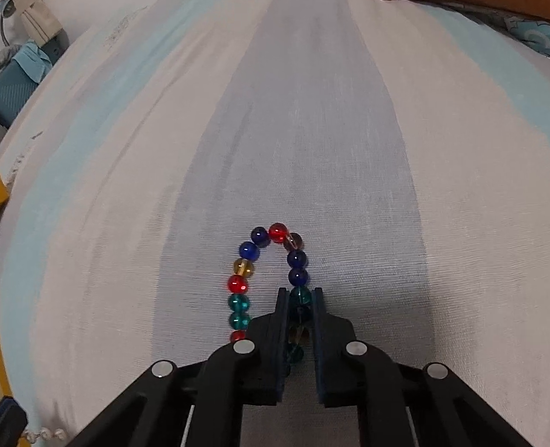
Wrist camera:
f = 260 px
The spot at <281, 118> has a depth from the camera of nineteen centimetres.
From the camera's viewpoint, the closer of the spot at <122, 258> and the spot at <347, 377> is the spot at <347, 377>.
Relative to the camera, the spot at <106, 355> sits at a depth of thirteen centimetres.
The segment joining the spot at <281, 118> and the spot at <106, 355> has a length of twenty-one centimetres.
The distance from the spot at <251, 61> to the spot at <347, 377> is thirty centimetres.
